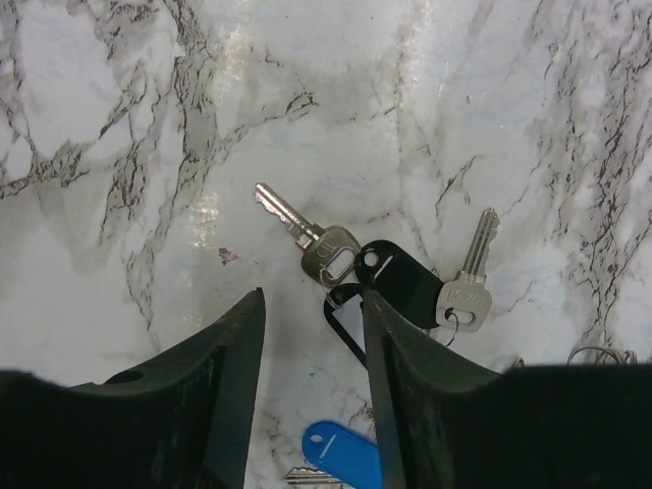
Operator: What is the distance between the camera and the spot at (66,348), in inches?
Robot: 6.9in
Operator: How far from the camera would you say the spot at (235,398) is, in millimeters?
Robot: 98mm
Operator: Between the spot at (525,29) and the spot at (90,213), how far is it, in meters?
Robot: 0.190m
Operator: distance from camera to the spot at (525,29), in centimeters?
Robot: 15.5cm
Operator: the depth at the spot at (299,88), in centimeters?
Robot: 15.8cm
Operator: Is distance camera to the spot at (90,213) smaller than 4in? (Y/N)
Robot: N
